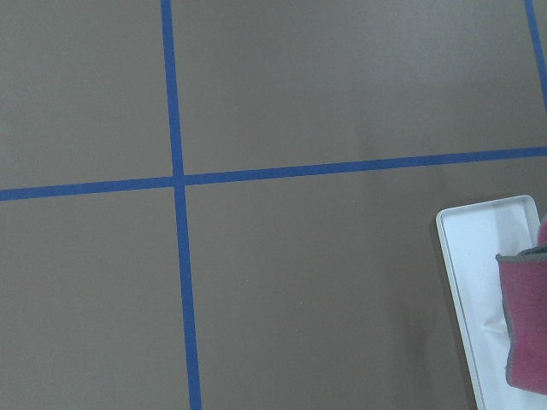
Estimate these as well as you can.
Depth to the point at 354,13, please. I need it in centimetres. 42
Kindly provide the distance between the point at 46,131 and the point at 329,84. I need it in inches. 11
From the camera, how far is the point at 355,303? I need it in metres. 0.38
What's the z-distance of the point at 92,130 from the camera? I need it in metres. 0.38
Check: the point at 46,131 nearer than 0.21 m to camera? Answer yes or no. no
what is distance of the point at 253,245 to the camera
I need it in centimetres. 38
